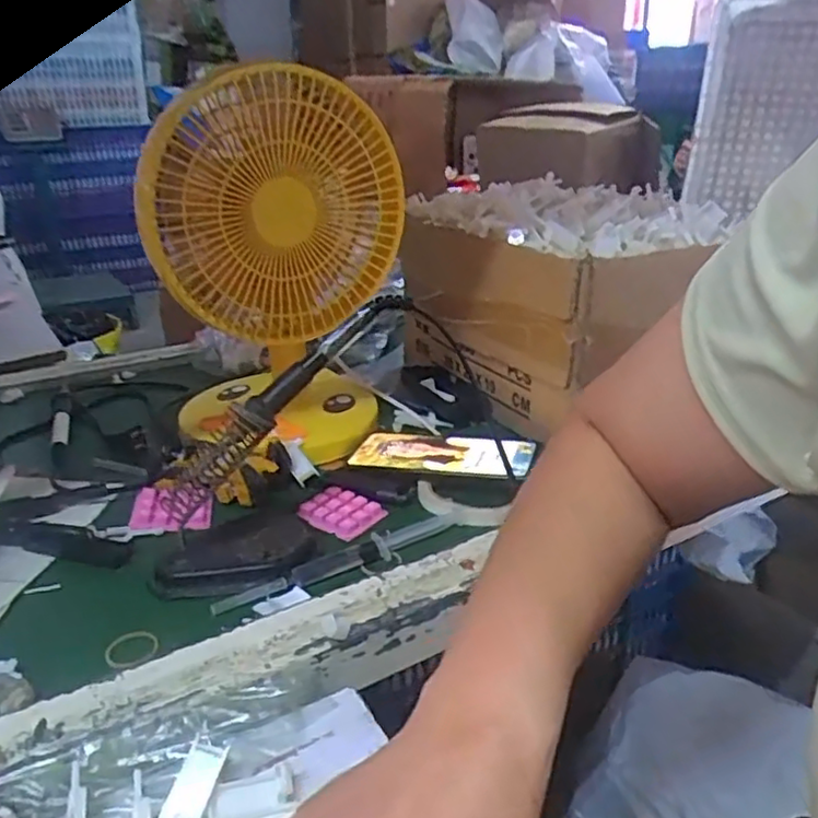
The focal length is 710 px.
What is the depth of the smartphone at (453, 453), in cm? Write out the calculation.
Opposite edges: (357, 449), (532, 462)
True span across the view ≈ 15.6 cm
Span in the image = √((532 - 357)² + (462 - 449)²) = 175 px
Depth = focal length × true span / span in the image = 710 × 15.6 / 175 = 63.3 cm
